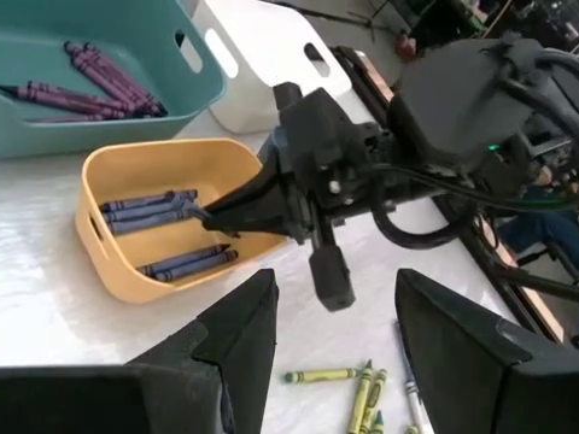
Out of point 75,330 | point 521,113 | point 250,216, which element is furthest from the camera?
point 250,216

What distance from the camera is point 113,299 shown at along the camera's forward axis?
27.3 centimetres

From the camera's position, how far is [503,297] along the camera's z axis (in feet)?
2.31

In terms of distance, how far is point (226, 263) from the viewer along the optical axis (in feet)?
1.13

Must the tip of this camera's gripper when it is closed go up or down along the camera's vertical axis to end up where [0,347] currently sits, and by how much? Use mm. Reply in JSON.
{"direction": "down", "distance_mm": 53}

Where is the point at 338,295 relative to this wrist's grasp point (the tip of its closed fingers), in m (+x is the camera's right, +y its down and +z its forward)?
(0.018, 0.031, 0.141)

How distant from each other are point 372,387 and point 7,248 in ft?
1.07

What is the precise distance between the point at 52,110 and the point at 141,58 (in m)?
0.12

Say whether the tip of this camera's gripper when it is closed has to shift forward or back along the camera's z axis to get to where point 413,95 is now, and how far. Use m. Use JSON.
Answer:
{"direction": "forward", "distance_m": 0.103}

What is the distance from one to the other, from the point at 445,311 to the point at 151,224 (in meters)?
0.28

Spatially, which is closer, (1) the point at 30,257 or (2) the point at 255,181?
(1) the point at 30,257

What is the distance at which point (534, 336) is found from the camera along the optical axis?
0.07 m

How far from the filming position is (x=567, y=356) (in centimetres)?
5.9

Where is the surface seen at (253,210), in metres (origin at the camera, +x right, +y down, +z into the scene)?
(-0.027, -0.005, 0.302)

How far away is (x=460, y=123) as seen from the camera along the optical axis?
0.674 feet

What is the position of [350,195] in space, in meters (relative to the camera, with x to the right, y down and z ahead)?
(0.043, -0.015, 0.272)

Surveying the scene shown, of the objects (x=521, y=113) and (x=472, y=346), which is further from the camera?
(x=521, y=113)

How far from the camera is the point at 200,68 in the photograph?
0.37 m

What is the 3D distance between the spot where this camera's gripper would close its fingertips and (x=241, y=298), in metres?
0.03

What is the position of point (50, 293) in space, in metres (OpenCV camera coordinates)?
(-0.151, 0.048, 0.249)

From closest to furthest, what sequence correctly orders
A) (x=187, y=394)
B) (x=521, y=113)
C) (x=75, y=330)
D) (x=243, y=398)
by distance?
(x=187, y=394) → (x=243, y=398) → (x=521, y=113) → (x=75, y=330)

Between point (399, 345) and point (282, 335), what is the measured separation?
0.572 feet

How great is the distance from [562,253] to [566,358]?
2.83 m

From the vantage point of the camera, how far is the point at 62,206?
0.932 ft

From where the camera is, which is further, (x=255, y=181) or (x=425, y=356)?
(x=255, y=181)

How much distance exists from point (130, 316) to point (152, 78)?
0.799 feet

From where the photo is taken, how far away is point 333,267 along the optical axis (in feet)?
0.83
